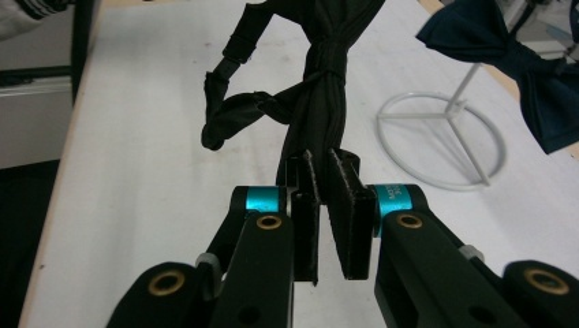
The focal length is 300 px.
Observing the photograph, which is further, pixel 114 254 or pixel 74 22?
pixel 74 22

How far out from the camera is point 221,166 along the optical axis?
0.28 metres

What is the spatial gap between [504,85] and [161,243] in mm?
438

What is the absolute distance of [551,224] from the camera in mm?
263

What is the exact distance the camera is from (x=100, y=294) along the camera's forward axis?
0.21 meters

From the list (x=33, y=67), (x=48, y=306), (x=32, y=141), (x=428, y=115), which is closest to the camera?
(x=48, y=306)

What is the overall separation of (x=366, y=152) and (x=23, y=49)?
176.3 cm

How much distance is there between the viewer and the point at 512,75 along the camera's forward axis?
18.2cm

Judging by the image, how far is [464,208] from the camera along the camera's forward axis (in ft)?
0.88

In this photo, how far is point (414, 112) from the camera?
34.2 cm

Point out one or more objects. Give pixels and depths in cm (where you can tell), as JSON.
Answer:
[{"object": "dark bow tie", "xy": [530, 64]}, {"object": "pleated fabric", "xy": [321, 88], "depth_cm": 9.2}]

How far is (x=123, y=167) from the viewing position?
277 mm

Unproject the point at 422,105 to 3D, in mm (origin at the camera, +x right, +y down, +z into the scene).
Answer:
(157, -68, 350)

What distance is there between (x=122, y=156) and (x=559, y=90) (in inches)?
13.33

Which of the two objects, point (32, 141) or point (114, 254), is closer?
point (114, 254)

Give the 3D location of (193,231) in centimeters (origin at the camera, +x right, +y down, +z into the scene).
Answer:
(-7.9, 5.6, 24.2)

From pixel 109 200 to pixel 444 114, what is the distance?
327mm

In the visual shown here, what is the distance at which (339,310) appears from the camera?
21.3 centimetres
